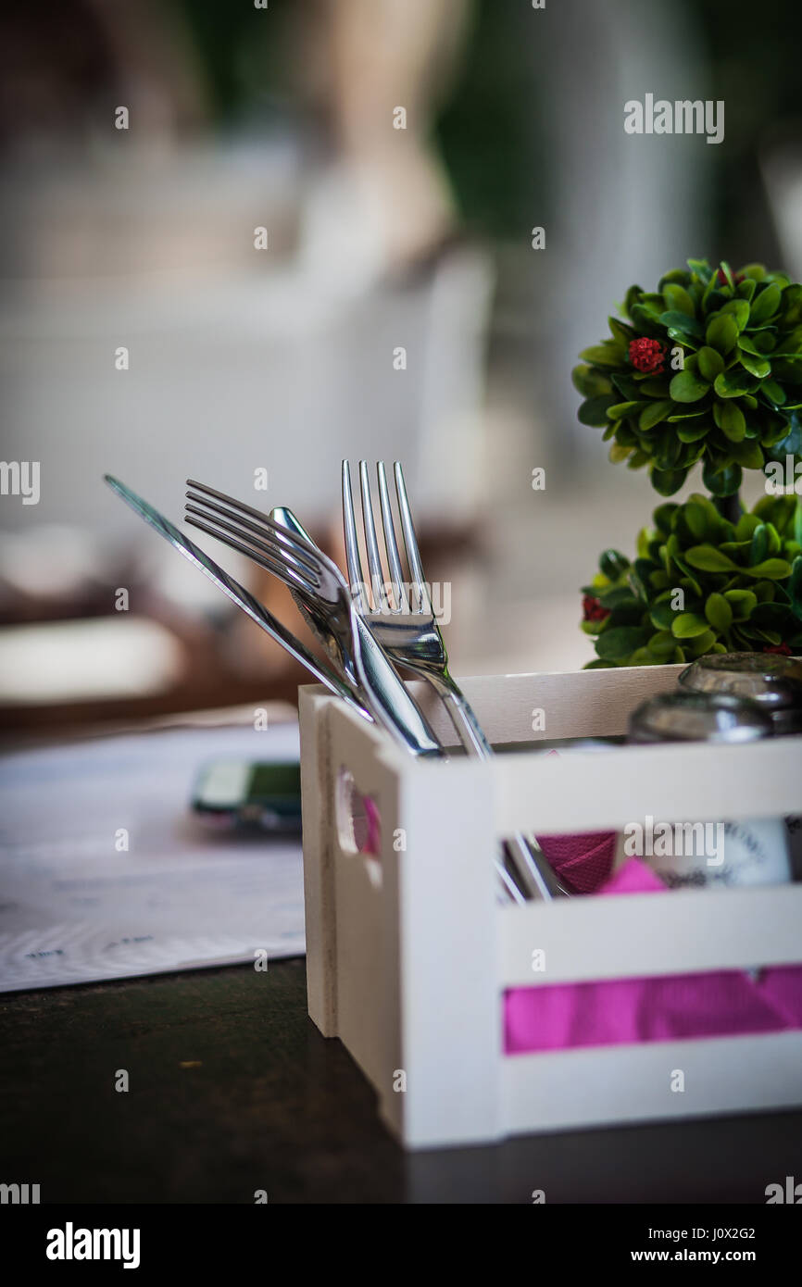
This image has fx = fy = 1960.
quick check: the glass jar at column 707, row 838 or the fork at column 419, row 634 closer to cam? the glass jar
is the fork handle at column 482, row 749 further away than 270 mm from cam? yep
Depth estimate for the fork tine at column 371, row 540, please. about 733 mm
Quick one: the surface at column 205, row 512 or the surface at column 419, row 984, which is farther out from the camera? the surface at column 205, row 512
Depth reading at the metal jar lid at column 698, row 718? about 598 mm
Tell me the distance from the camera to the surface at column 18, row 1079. about 613 mm
